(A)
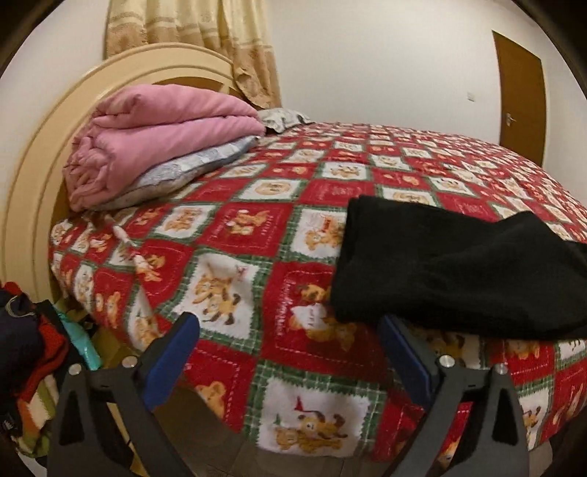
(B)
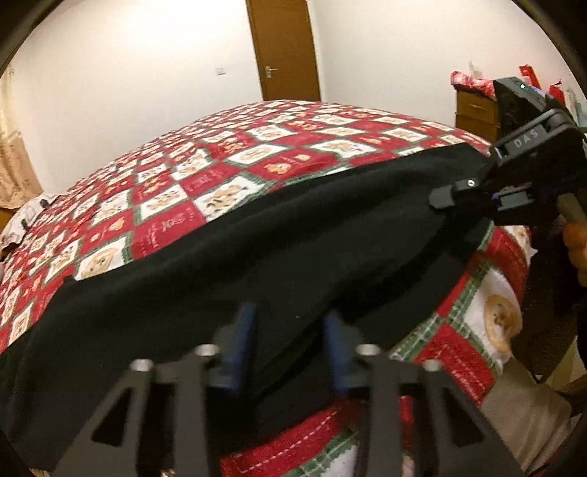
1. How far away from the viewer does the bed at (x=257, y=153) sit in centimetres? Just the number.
33.1
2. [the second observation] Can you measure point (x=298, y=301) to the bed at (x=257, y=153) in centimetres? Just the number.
28.5
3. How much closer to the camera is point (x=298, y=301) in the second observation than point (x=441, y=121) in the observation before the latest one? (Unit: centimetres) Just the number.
143.3
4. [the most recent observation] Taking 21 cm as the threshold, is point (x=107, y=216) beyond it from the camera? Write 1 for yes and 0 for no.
1
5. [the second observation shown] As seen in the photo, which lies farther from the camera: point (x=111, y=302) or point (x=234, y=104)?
point (x=234, y=104)
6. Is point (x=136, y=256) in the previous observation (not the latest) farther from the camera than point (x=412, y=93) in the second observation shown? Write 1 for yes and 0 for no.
0
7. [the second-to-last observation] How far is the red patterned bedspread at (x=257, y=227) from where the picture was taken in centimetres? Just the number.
23.3
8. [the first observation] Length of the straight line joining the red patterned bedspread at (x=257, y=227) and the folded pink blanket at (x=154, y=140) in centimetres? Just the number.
27.1
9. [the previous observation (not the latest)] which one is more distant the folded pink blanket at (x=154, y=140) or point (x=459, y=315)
folded pink blanket at (x=154, y=140)
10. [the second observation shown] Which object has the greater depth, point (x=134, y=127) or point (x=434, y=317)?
point (x=134, y=127)
